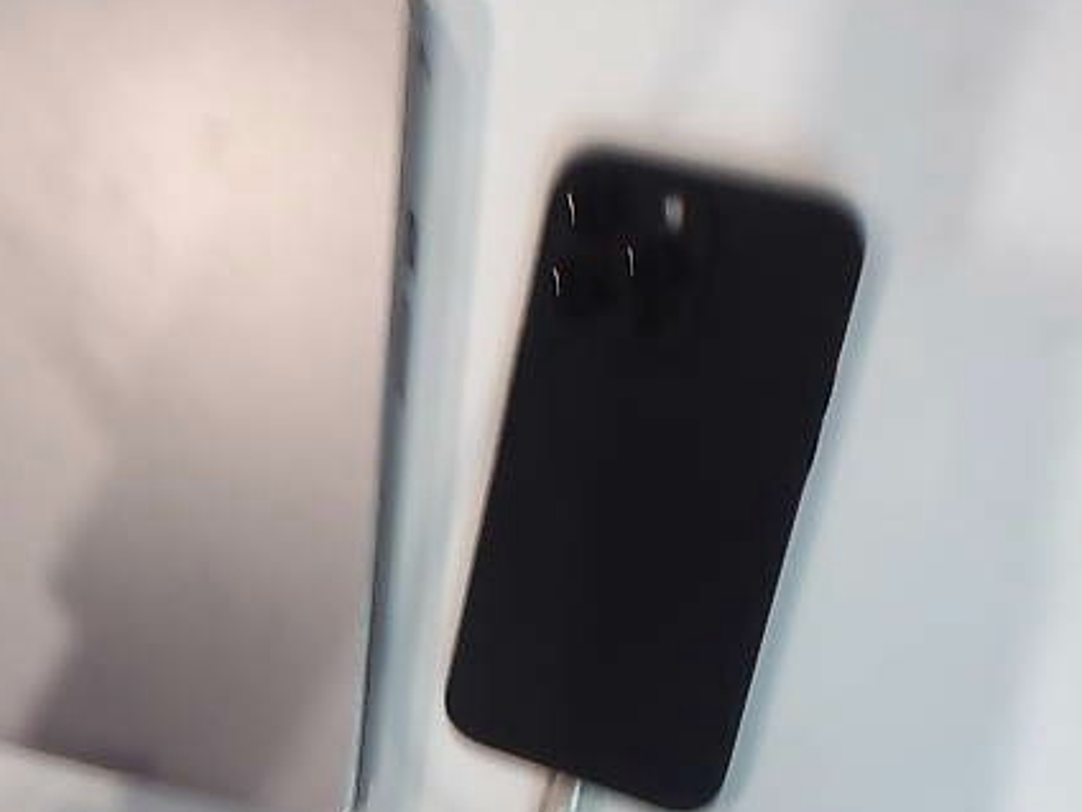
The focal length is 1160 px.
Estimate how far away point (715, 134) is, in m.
0.29
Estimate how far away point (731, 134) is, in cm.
28.5
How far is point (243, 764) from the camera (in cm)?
33.2
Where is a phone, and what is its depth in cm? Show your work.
Location: (662, 486)
Edge pixels: (574, 777), (720, 174)
Apparent size = √((720 − 574)² + (777 − 174)²) = 620 px
Actual size ≈ 16.3 cm
Distance from the camera = focal length × actual size ÷ apparent size = 1160 × 16.3 ÷ 620 = 30.5 cm
